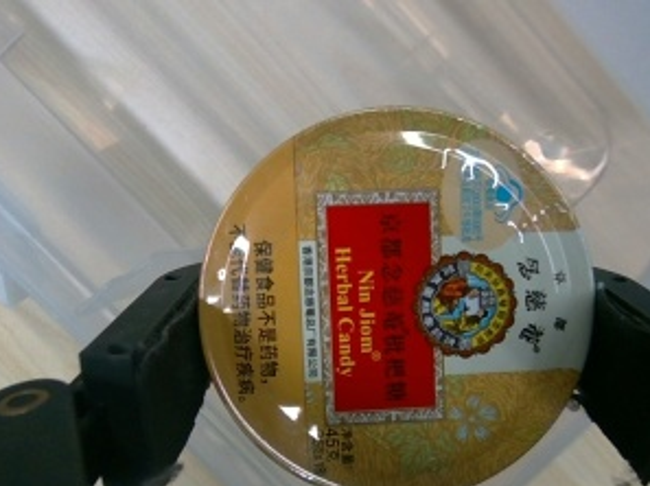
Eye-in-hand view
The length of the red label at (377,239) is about 3 centimeters.
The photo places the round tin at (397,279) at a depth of 8 centimeters.
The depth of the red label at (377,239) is 8 centimeters.
